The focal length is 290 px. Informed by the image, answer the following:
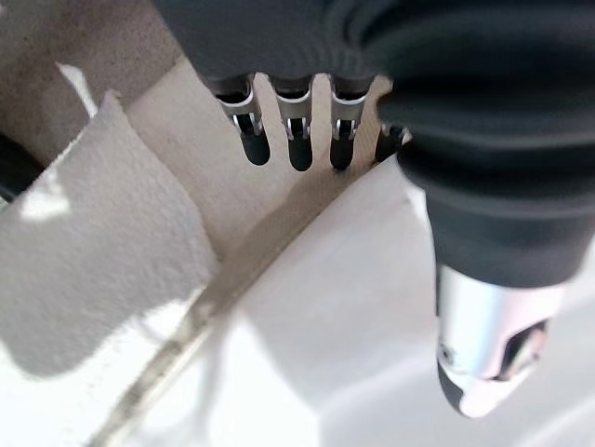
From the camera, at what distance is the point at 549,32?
44mm

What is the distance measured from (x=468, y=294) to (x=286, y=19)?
0.08m

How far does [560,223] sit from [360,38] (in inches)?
2.35

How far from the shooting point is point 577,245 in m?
0.07

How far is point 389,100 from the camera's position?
69 millimetres

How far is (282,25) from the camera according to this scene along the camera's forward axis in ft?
0.22

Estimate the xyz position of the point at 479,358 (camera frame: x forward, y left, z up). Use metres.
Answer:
(0.099, -0.059, -0.040)

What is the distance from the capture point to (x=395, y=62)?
0.205ft

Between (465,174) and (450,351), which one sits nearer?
(465,174)

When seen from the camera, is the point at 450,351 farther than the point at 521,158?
Yes

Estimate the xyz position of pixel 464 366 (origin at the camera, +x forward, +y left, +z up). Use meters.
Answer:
(0.105, -0.058, -0.045)

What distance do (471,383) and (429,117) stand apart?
0.327ft

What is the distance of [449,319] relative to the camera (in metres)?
0.09

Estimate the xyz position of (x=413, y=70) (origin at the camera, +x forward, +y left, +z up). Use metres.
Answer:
(0.061, -0.023, 0.036)

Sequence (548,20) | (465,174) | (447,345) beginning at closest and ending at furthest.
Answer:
(548,20) → (465,174) → (447,345)

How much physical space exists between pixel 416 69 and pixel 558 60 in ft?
0.08

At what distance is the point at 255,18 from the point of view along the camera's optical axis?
0.223 feet

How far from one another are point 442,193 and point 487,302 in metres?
0.04

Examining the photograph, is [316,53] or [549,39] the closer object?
[549,39]

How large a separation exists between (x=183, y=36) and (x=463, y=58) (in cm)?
7.3

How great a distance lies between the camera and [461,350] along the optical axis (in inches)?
3.87

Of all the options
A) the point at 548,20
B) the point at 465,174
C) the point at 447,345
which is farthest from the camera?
the point at 447,345

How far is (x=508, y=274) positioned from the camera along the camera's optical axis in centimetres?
7.5
